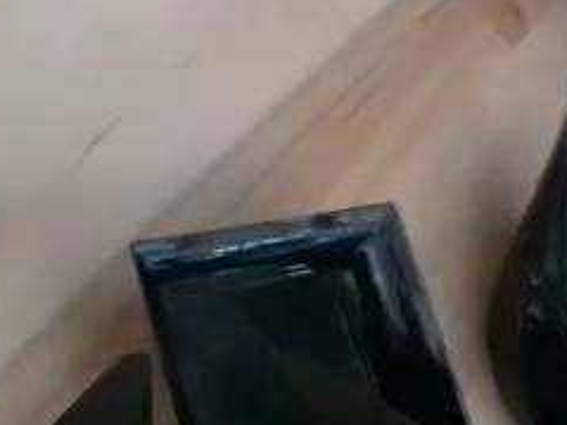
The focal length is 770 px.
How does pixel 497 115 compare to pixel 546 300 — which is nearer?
pixel 546 300

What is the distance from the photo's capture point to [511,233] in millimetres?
209

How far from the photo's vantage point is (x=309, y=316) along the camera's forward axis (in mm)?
156

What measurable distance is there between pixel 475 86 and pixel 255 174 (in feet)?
0.274

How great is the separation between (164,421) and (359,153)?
0.083m

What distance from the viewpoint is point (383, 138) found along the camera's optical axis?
0.637 ft

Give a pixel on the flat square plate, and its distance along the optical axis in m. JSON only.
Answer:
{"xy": [338, 326], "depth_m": 0.159}

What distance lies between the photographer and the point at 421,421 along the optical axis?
156mm

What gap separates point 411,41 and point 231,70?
61 mm

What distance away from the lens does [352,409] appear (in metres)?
0.087

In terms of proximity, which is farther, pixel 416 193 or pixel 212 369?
pixel 416 193

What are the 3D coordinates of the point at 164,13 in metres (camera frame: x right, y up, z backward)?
(-0.026, 0.043, -0.169)

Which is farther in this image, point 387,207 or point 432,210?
point 432,210

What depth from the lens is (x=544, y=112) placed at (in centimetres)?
23.6

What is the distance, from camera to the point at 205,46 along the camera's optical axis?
172 millimetres

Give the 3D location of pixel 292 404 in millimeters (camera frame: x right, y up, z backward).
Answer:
(1, -23, -93)

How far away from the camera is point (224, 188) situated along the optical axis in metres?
0.161

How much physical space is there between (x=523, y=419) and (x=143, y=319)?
0.095 meters
